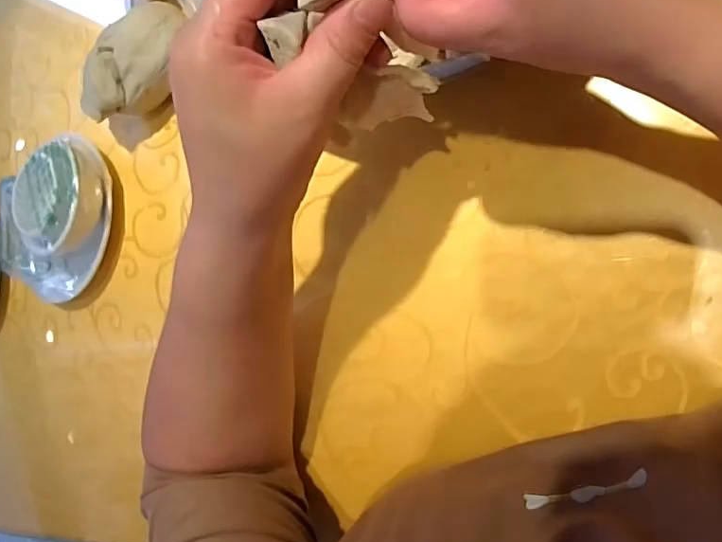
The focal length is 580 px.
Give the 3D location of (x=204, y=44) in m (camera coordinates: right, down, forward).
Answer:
(-0.056, -0.078, 0.189)

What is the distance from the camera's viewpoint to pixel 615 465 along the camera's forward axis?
24.8cm

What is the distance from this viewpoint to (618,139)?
0.998ft

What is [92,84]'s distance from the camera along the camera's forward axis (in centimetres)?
40.5

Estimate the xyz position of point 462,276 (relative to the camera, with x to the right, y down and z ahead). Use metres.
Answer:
(0.060, 0.004, 0.344)

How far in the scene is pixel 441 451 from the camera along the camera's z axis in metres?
0.342

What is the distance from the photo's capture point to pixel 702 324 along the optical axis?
285 mm

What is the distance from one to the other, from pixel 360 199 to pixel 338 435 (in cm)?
15.5

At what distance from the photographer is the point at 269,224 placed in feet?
0.765

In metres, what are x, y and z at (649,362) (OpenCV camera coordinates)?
(0.161, 0.057, 0.298)

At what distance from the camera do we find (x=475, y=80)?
336 mm

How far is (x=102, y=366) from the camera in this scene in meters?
0.467

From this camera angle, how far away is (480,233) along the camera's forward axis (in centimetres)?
33.9
